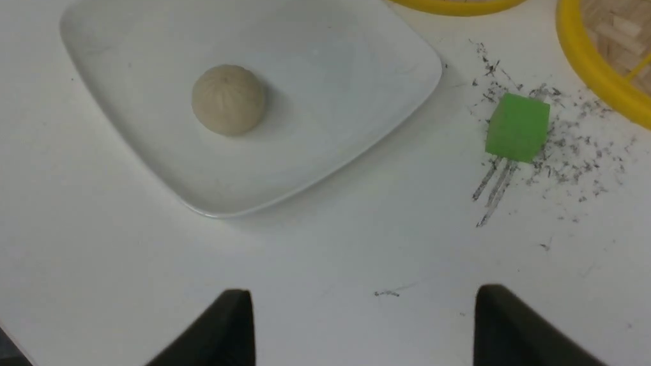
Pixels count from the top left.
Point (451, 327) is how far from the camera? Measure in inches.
14.2 inches

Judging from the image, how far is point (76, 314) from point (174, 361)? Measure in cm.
30.9 centimetres

